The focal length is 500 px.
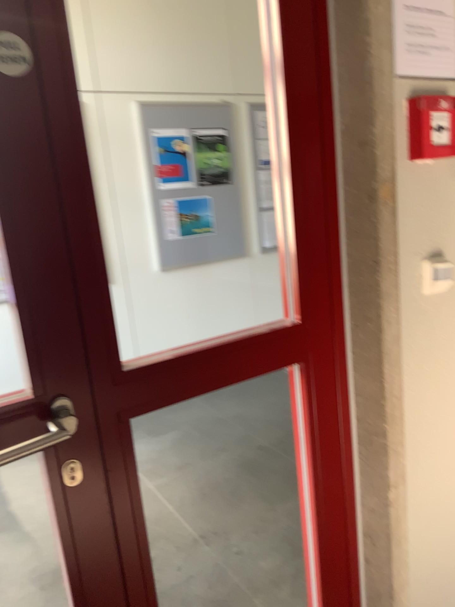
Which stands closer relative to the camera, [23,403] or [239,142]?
[23,403]

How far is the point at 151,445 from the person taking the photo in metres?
2.93

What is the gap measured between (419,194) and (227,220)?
299 centimetres

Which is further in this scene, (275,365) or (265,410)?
(265,410)

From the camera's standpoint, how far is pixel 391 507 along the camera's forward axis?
4.00ft

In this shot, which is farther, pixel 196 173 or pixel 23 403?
pixel 196 173

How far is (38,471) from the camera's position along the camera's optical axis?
2770 mm

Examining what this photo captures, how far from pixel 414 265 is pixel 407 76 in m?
0.43

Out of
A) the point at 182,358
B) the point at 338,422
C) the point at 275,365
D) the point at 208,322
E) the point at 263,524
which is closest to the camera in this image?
the point at 182,358

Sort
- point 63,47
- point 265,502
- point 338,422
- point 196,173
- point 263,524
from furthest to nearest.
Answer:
point 196,173 > point 265,502 > point 263,524 > point 338,422 > point 63,47

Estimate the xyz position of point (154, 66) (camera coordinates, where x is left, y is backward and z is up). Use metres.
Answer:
(0.53, -3.61, 1.69)

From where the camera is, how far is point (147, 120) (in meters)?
3.60

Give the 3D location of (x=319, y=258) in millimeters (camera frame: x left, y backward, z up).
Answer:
(-201, -1103, 95)

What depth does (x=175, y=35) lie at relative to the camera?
3668mm

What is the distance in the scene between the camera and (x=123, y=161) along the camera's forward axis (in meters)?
3.56

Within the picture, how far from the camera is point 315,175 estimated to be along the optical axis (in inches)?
41.8

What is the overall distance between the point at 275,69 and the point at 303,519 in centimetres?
102

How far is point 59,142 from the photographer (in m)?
0.78

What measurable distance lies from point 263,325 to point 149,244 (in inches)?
111

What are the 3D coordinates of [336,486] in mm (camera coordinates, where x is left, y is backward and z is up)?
(-264, -1226, -450)

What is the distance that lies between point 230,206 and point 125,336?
4.40 ft

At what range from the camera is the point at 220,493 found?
94.0 inches

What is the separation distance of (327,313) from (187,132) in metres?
3.01
